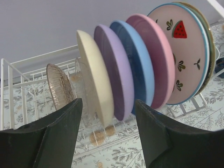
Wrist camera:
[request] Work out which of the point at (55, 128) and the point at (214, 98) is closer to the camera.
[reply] the point at (55, 128)
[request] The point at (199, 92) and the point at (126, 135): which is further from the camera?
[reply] the point at (126, 135)
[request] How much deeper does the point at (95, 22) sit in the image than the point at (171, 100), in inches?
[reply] ~3.4 in
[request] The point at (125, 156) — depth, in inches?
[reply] ~14.1 in
